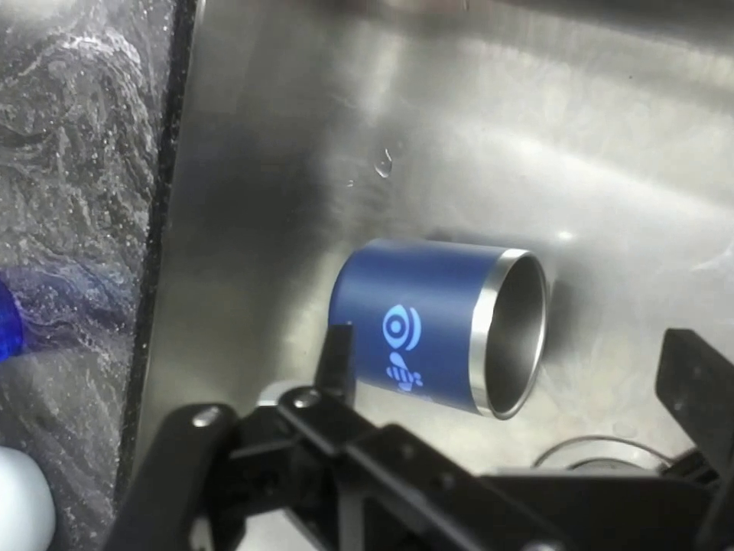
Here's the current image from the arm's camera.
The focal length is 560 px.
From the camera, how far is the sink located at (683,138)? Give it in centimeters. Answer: 28.0 centimeters.
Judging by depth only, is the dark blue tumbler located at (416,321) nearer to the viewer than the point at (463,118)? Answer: Yep.
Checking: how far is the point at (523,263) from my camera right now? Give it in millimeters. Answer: 305 millimeters.
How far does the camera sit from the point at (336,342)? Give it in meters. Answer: 0.145 meters.
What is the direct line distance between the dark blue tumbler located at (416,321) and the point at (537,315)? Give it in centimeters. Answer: 8.1 centimeters.
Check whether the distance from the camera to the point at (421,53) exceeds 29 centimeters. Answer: Yep.
